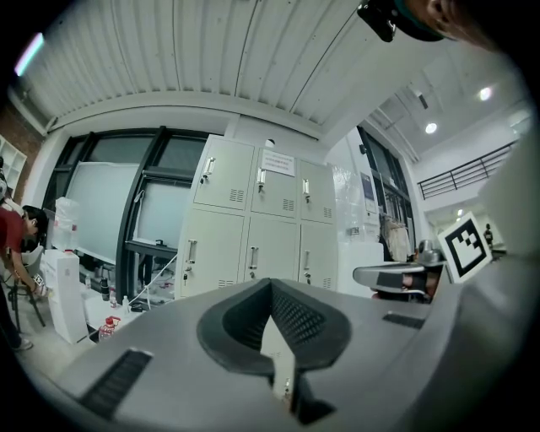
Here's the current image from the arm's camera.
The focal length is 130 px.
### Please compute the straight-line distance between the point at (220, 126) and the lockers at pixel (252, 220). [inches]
About 58 inches.

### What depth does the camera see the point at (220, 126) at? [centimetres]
About 137 centimetres.

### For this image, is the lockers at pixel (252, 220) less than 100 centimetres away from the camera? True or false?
True.

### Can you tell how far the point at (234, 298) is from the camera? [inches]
About 3 inches.

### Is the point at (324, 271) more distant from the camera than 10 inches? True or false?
True.

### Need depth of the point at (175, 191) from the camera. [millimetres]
About 1233 millimetres.

